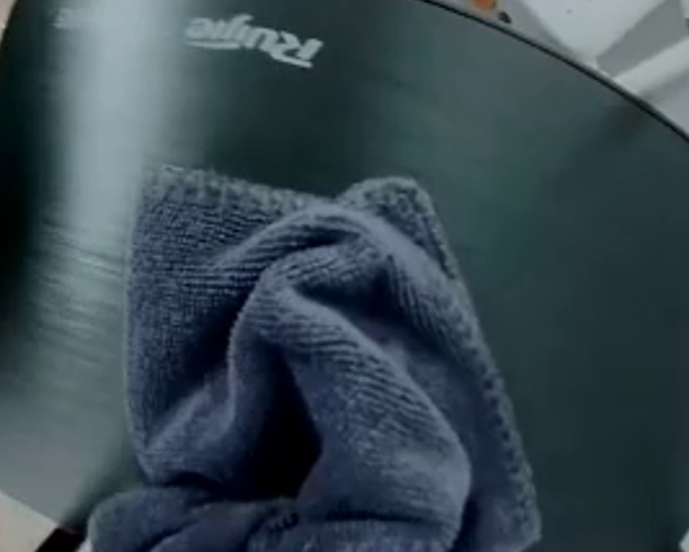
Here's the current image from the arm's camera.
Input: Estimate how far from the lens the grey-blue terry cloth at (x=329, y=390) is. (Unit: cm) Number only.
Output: 7.6
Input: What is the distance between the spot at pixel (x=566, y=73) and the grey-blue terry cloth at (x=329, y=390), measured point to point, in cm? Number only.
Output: 9.2
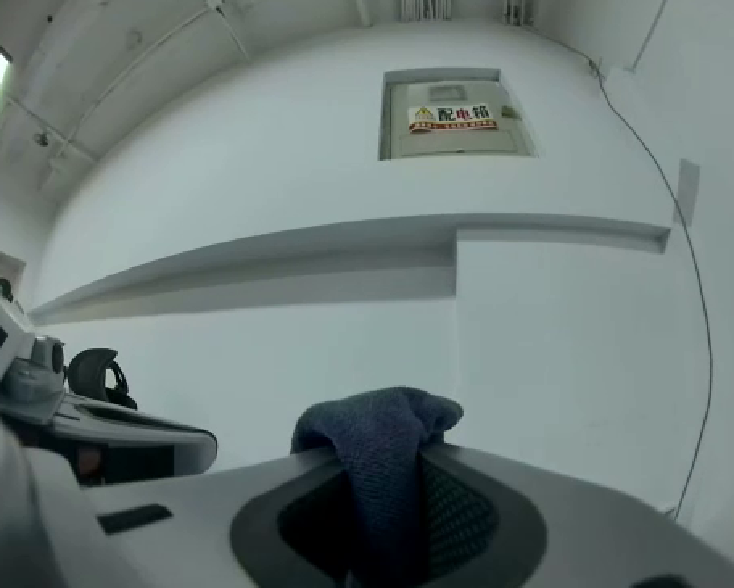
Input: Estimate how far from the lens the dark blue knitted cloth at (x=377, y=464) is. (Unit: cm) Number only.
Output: 7.5
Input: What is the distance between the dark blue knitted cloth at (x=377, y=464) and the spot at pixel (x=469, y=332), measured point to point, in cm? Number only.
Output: 47.9
